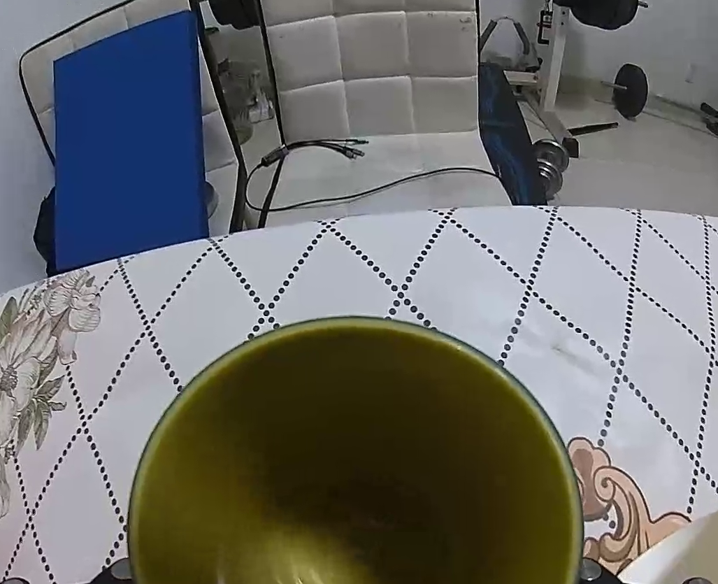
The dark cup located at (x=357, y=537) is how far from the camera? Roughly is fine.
Looks like 11 centimetres.
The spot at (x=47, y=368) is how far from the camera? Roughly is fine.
Looks like 22 centimetres.
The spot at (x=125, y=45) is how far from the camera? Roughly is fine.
Looks like 61 centimetres.
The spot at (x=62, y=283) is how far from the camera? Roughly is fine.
Looks like 27 centimetres.
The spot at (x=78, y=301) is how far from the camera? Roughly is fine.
Looks like 26 centimetres.
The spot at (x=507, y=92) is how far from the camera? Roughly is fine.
Looks like 151 centimetres.
